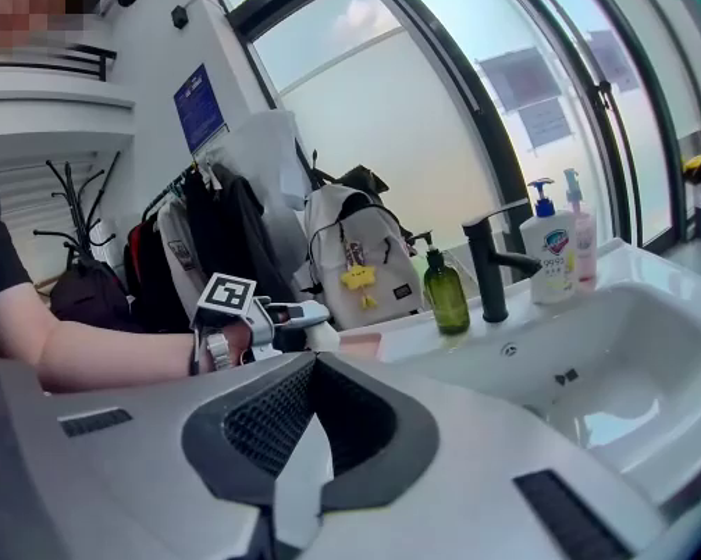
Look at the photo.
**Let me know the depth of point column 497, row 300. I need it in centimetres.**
32.8 cm.

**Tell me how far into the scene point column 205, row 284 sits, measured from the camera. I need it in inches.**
25.8 in.

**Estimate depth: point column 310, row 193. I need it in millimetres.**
644 mm.

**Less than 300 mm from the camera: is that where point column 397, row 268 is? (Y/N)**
N.

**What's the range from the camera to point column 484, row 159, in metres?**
0.859 m.

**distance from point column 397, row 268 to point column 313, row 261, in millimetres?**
232 mm.

